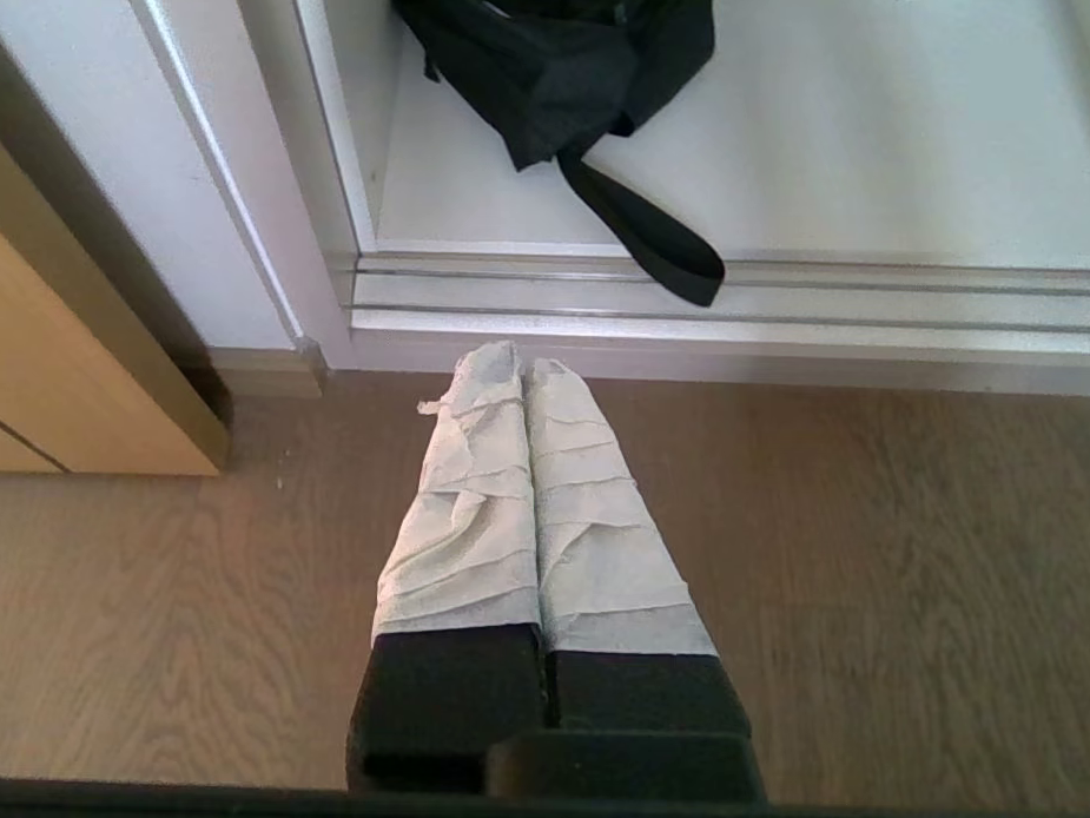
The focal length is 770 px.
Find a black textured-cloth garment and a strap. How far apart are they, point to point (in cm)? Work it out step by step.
Black textured-cloth garment: at (568, 47), depth ≈ 71.6 cm
Strap: at (668, 248), depth ≈ 73.3 cm
Offset in the image plane ≈ 21.0 cm
Depth offset = 73.3 - 71.6 = 1.7 cm
Total distance = sqrt(offset in the image plane^2 + depth offset^2) = sqrt(21.0^2 + 1.7^2) = 21.1 cm
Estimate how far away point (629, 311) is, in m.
0.733
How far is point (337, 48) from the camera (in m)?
0.591
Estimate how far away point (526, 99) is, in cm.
73.5
